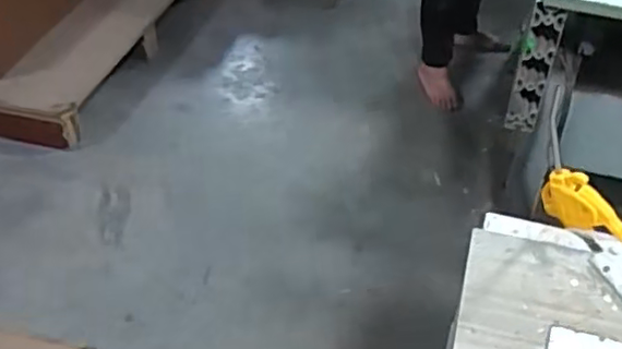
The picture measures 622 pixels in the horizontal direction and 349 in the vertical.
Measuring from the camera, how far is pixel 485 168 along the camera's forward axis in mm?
2134

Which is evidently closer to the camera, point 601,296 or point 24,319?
point 601,296

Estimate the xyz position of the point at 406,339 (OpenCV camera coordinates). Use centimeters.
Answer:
(22.0, 38.0, 155.0)

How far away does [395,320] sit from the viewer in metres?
1.605

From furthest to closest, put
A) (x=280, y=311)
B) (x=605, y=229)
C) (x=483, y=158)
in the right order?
(x=483, y=158)
(x=280, y=311)
(x=605, y=229)

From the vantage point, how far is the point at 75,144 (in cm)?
234.1

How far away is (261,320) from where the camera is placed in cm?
167.5

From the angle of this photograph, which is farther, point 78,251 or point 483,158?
point 483,158

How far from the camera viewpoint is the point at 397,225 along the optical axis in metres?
2.066

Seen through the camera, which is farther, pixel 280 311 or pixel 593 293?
pixel 280 311

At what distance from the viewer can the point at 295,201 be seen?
1948 mm

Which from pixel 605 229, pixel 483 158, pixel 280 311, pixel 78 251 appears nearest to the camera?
pixel 605 229

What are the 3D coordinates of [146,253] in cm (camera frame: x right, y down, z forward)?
(-44.3, 21.5, 186.4)

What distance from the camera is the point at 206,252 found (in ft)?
6.076

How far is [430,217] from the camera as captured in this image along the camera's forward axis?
206.4cm

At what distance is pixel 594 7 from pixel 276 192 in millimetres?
1125

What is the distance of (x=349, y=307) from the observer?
65.58 inches

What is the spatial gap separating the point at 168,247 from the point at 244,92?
881 millimetres

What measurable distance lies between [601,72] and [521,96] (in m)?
0.402

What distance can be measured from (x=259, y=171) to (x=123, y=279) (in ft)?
1.649

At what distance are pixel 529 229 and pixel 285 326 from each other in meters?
1.095

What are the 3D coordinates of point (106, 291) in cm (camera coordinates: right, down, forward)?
(-53.1, 30.6, 179.2)

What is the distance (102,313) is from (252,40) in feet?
4.597
